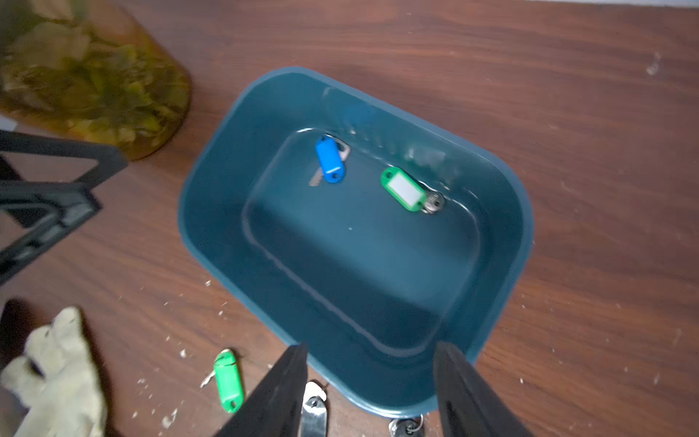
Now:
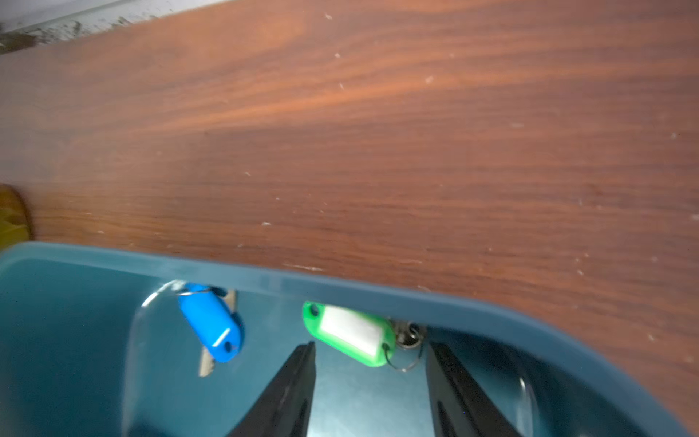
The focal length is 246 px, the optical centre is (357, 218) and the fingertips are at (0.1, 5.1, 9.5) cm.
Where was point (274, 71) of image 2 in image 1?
[372, 32]
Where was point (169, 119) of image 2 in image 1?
[304, 44]
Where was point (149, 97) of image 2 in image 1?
[293, 31]
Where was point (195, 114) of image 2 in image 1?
[320, 45]
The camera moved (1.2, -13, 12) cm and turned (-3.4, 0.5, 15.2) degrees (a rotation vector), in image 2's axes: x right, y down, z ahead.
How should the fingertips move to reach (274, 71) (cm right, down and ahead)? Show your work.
Match in image 1: (372, 32)
Lens distortion: small, but non-square pixels can throw off triangulation
Depth by eye ≈ 15.8 cm
Right of the camera ≈ -5.4 cm
Down from the camera ≈ -8.9 cm
From the fingertips = (right, down, depth) − fingertips = (-5.4, -8.9, 15.8) − (0.1, 5.1, 9.5) = (-5.5, -14.0, 6.3) cm
If I closed now, would that point be between the fingertips? no
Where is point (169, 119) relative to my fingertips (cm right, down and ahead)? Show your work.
Match in image 1: (304, 44)
Lens distortion: small
With the camera's turn undone = (304, 44) rotated by (3.4, -0.5, -15.2) degrees = (252, 42)
Parallax in x = 252 − 169 = 83 px
Pixels from centre = 252 − 357 = -105 px
Depth = (focal length × move right − pixels from centre × move ahead) ÷ parallax = (246 × 1.2 − (-105) × 12) ÷ 83 = (295.2 − (-1260)) ÷ 83 = 1555.2 ÷ 83 = 18.7 cm
Right of the camera ≈ -14.4 cm
Down from the camera ≈ -7.1 cm
From the fingertips = (right, down, depth) − fingertips = (-14.4, -7.1, 18.7) − (0.1, 5.1, 9.5) = (-14.5, -12.2, 9.2) cm
If I closed now, would that point be between the fingertips? no
